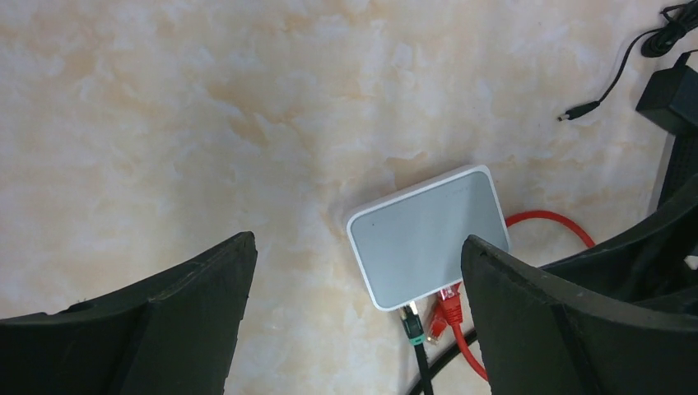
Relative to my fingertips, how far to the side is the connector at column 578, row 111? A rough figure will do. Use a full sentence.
For the fingers to line up with the connector at column 578, row 111, the hand should shift 0.17 m to the right.
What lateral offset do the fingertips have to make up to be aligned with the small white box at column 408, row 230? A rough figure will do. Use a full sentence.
The side-to-side move that centers the gripper on the small white box is 0.03 m to the right.
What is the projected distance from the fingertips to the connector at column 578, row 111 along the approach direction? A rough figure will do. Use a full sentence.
The forward offset of the connector at column 578, row 111 from the gripper's fingertips along the tool axis is 0.14 m.
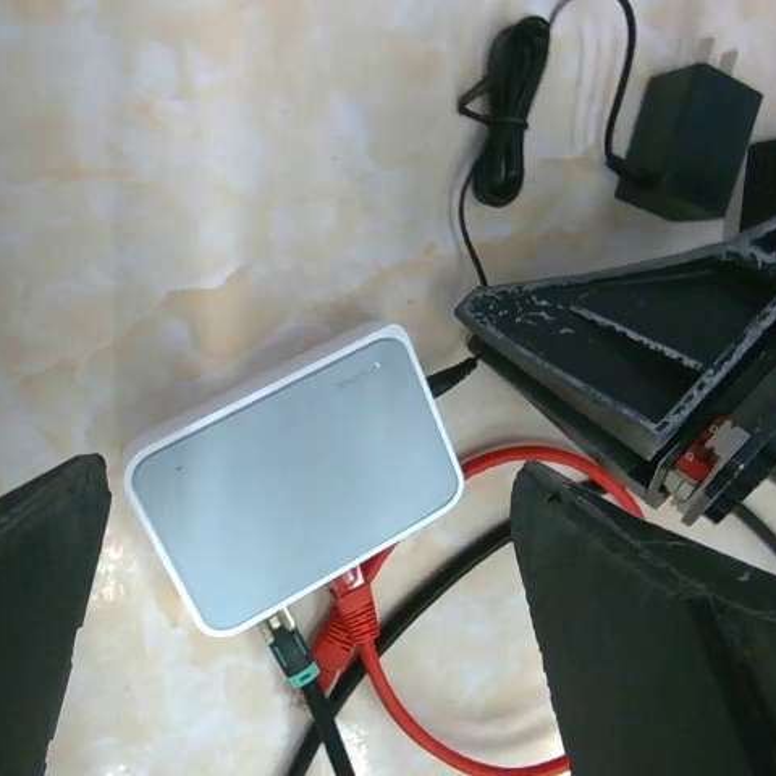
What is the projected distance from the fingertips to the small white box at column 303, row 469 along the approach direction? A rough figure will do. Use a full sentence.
The forward offset of the small white box from the gripper's fingertips along the tool axis is 0.04 m.
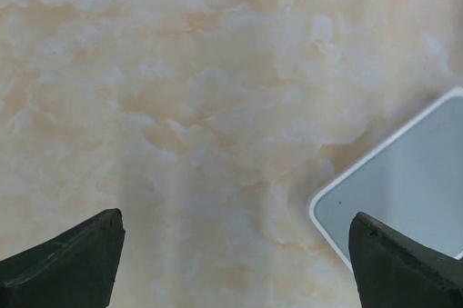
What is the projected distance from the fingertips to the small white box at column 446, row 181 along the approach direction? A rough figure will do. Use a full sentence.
The forward offset of the small white box from the gripper's fingertips along the tool axis is 0.05 m.
